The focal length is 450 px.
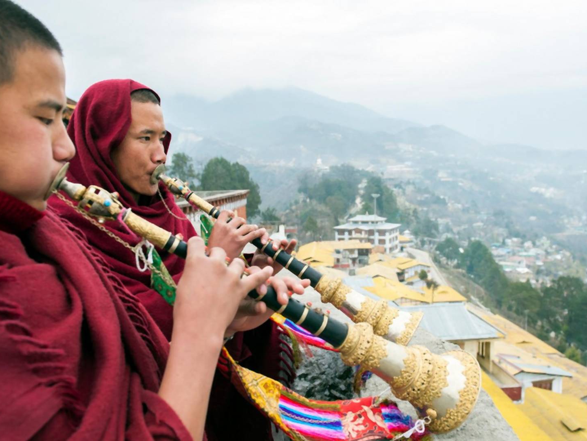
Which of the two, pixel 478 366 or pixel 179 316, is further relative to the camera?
pixel 478 366

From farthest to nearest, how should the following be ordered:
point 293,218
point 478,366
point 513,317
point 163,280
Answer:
point 293,218 > point 513,317 > point 478,366 > point 163,280

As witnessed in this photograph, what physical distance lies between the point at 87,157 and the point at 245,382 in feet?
4.26

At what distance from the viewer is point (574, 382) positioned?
74.1ft

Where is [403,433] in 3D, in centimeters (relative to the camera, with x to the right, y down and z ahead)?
(46, 88, 183)

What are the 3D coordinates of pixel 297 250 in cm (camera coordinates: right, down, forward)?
(33, 226, 3427)

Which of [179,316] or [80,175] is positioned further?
[80,175]

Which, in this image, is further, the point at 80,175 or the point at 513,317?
the point at 513,317

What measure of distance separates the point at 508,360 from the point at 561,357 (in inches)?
405

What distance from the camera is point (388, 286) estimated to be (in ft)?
78.9

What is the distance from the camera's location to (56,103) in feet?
3.15

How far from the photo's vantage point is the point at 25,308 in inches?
33.9

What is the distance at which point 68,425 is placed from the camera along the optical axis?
84cm

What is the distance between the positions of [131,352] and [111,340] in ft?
0.40

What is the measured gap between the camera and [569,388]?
22.1 meters

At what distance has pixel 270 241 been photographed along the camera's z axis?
2.62m

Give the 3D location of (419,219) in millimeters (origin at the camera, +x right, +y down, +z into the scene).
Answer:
(22146, -106, 77709)

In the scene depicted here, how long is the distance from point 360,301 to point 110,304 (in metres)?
1.78

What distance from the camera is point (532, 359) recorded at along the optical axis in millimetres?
23850

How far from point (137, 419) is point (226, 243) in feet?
4.69

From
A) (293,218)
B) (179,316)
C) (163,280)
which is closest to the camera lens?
(179,316)

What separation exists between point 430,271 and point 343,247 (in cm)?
1094

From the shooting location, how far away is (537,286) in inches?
2178
